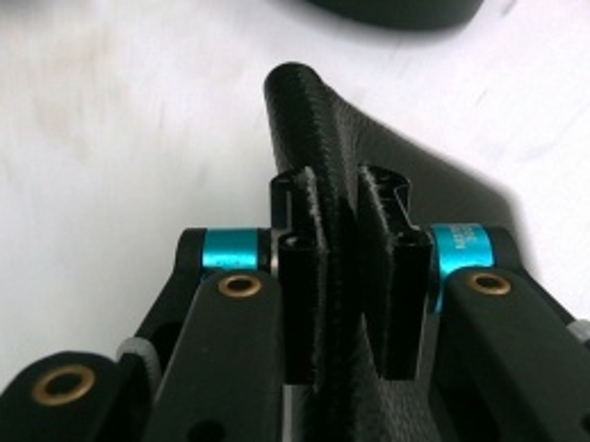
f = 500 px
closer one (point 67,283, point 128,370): point 128,370
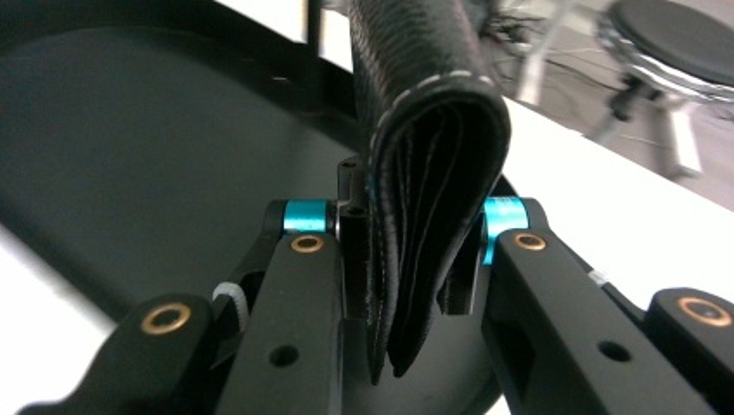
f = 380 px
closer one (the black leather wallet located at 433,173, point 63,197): the black leather wallet located at 433,173
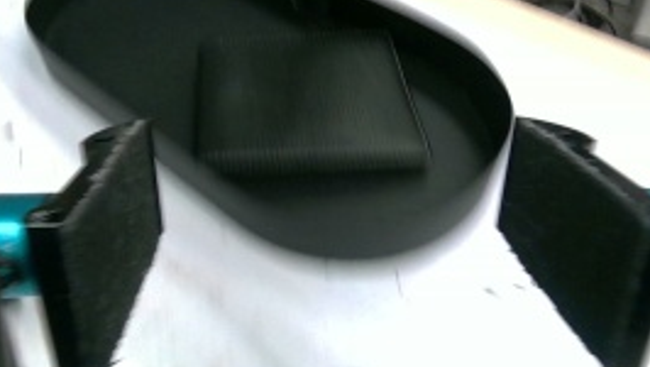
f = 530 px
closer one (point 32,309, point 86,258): point 86,258
